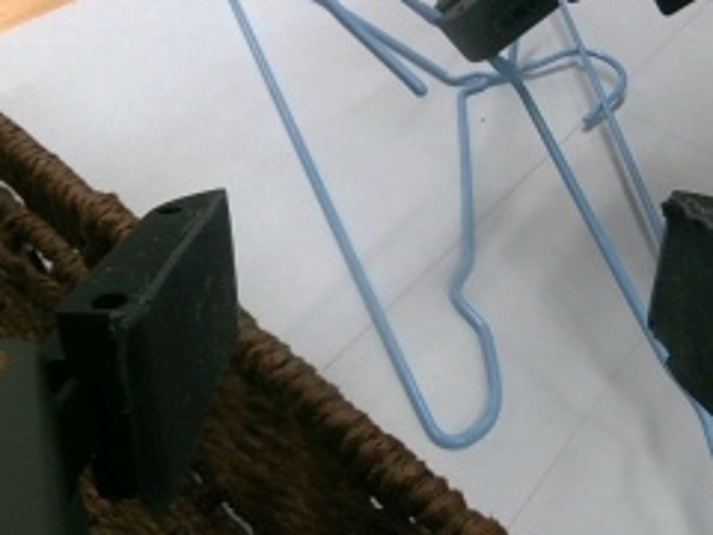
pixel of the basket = (369, 512)
